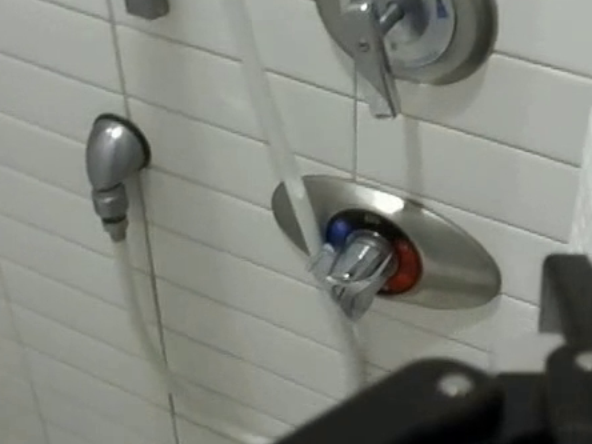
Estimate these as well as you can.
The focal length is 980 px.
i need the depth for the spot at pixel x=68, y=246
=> 113.1 centimeters.
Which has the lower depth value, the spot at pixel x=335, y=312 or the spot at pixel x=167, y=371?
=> The spot at pixel x=335, y=312.
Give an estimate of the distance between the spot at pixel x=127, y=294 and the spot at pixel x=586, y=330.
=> 101.5 centimeters.
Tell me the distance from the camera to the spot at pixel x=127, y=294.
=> 112.3 centimeters.
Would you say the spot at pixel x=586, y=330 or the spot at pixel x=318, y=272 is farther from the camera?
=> The spot at pixel x=318, y=272.
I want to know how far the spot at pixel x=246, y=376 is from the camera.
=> 111.0 centimeters.
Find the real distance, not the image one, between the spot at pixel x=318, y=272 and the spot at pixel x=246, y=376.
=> 30.8 centimeters.
